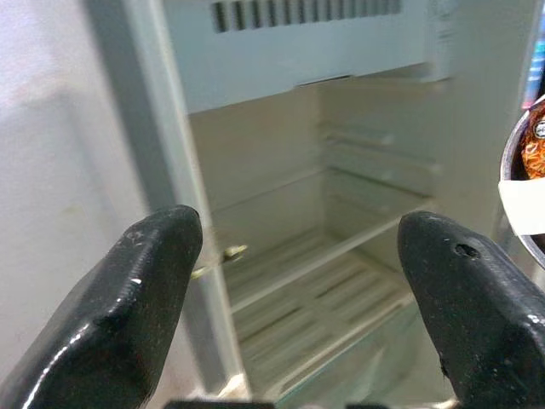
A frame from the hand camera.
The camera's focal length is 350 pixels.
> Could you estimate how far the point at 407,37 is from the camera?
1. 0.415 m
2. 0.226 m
1.
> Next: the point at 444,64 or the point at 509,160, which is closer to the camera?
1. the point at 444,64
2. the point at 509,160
2.
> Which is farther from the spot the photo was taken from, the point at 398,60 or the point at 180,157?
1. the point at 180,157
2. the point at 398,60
2.
